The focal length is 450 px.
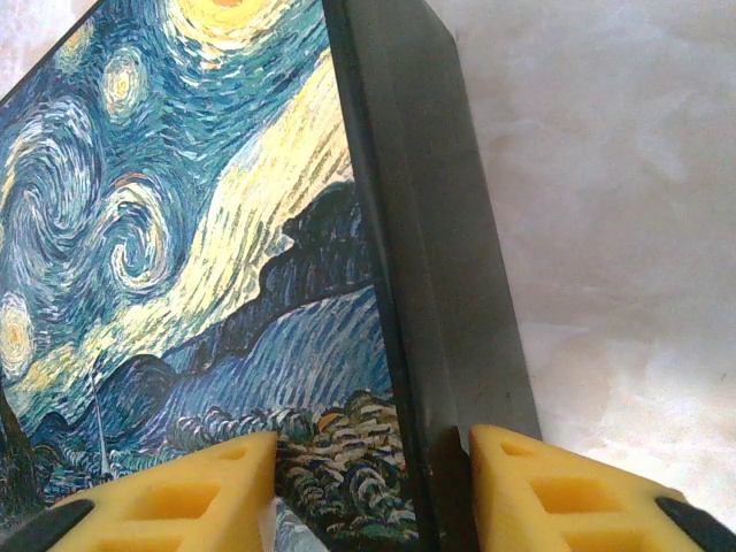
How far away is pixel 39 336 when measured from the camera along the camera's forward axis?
0.490 feet

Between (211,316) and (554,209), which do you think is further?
(554,209)

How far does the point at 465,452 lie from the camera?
85mm

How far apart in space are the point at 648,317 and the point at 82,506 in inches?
5.55

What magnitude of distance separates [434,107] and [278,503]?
0.326ft

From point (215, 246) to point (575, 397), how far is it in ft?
0.378

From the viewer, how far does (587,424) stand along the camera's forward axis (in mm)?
139

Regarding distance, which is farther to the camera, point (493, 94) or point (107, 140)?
point (493, 94)

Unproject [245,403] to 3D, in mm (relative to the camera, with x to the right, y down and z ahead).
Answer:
(-26, 26, 97)

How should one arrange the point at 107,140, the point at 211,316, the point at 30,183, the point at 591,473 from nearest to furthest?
the point at 591,473
the point at 211,316
the point at 107,140
the point at 30,183

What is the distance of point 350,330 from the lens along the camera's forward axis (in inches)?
3.24

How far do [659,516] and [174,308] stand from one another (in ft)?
0.337

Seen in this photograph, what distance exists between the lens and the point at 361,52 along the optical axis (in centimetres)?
8.5

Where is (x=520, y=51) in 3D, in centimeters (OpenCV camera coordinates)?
(5.1, -7.7, 15.1)

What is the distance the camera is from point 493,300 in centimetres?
13.0

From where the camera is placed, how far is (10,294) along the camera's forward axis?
161 millimetres

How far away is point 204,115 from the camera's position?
104 millimetres
